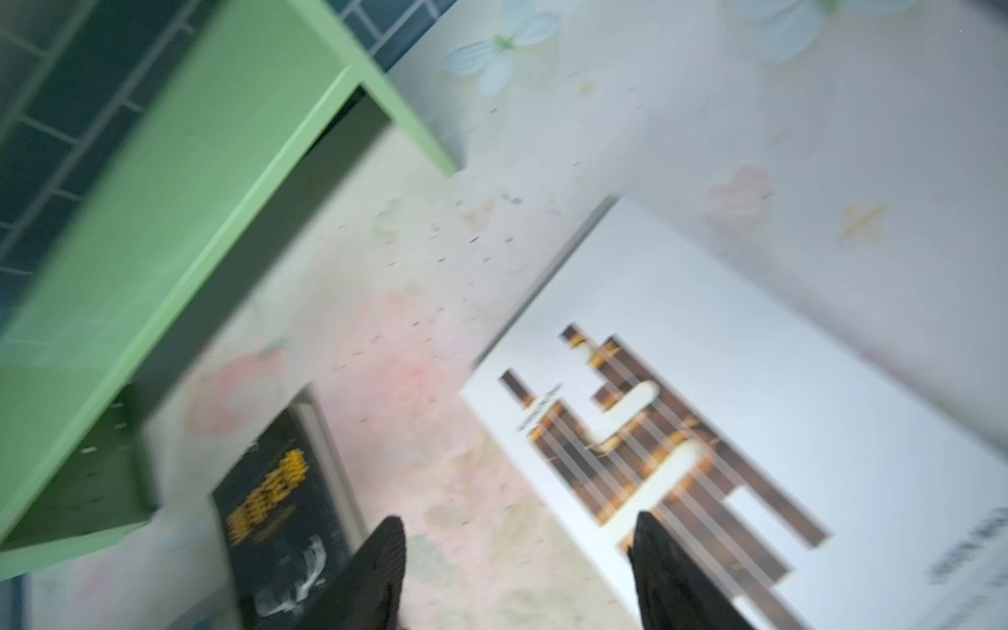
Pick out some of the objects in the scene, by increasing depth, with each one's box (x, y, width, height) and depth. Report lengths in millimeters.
white book: [463, 200, 545, 430]; 196 mm
green shelf: [0, 0, 457, 545]; 249 mm
black book: [213, 392, 153, 238]; 315 mm

